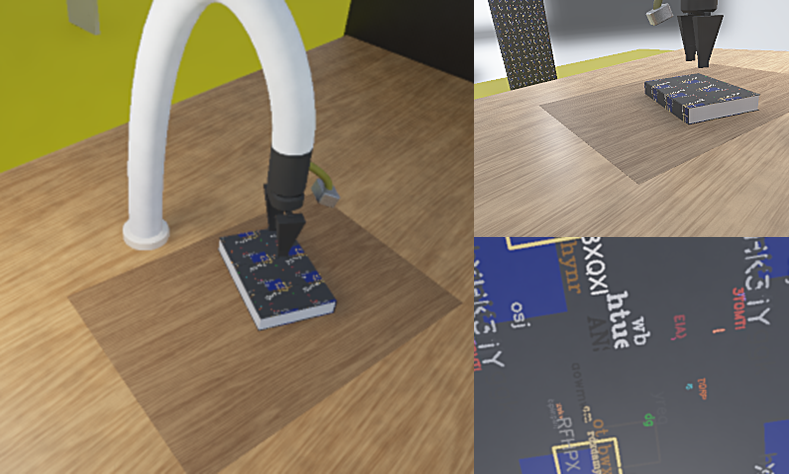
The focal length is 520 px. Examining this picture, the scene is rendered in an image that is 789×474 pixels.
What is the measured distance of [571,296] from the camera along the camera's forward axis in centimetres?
13.8

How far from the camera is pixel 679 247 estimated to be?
0.14 m

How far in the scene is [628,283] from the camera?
0.452 ft

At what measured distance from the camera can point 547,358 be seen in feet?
0.47

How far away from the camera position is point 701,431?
154 millimetres

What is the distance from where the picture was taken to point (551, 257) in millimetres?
134

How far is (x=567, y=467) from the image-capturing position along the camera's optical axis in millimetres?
155

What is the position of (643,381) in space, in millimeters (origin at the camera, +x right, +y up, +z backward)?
(3, -7, -148)

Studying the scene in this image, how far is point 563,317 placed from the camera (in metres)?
0.14

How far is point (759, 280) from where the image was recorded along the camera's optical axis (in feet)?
0.46
